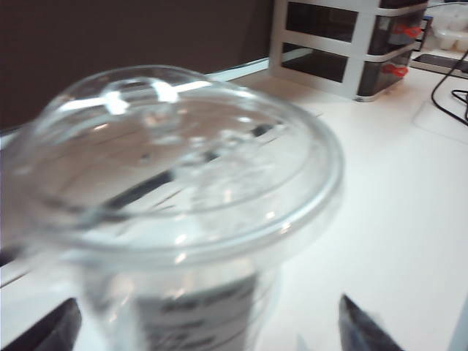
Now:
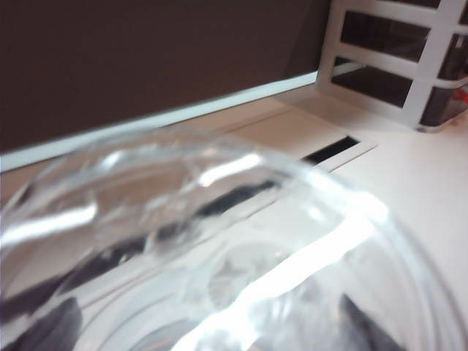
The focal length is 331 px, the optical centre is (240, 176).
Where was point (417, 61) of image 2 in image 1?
[349, 41]
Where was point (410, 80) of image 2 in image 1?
[345, 58]
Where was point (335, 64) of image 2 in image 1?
[283, 51]
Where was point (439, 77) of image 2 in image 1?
[368, 53]
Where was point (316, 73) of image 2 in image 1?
[267, 60]
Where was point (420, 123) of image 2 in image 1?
[357, 94]
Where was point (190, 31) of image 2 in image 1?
[152, 21]
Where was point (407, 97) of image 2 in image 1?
[345, 73]
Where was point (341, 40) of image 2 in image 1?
[286, 28]
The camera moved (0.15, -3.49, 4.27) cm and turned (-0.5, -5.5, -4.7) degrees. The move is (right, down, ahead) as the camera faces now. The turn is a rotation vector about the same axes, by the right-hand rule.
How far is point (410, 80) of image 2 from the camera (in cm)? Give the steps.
In image 1: (345, 58)
Lens distortion: small
Corrected for the turn = (345, 58) rotated by (0.5, 5.5, 4.7) degrees = (392, 61)
Disparity in y = 61 - 80 = -19 px
Pixels from centre = 61 - 176 = -115 px
Depth = (focal length * move down - pixels from centre * move ahead) / disparity = (331 * (-3.49) - (-115) * 4.27) / (-19) = (-1155.19 - (-491.05)) / (-19) = -664.14 / (-19) = 35.0 cm
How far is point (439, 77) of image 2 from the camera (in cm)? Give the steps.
In image 1: (368, 53)
Lens distortion: small
Corrected for the turn = (368, 53) rotated by (0.5, 5.5, 4.7) degrees = (417, 57)
Disparity in x = 417 - 439 = -22 px
Pixels from centre = 417 - 240 = 177 px
Depth = (focal length * move right - pixels from centre * move ahead) / disparity = (331 * 0.15 - 177 * 4.27) / (-22) = (49.65 - 755.79) / (-22) = -706.14 / (-22) = 32.1 cm
